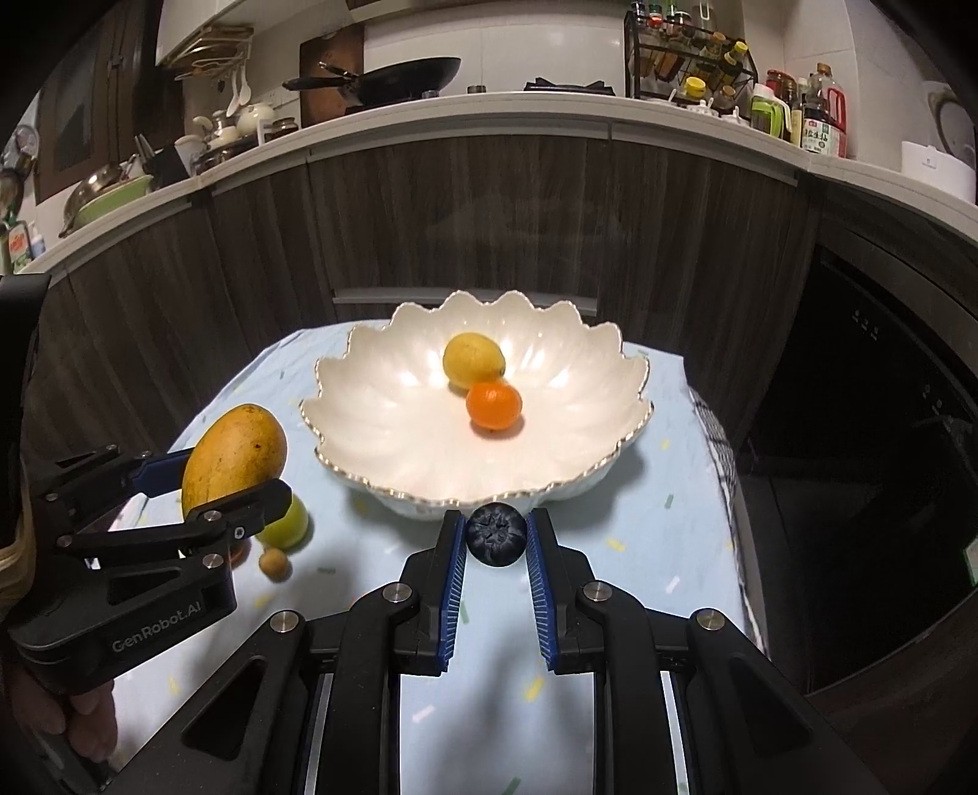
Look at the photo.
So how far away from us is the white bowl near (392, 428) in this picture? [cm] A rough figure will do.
34 cm
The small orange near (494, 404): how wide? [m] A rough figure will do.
0.05 m
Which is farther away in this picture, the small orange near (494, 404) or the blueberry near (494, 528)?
The small orange
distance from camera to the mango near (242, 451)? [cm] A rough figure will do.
14 cm
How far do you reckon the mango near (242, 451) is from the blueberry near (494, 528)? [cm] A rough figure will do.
11 cm
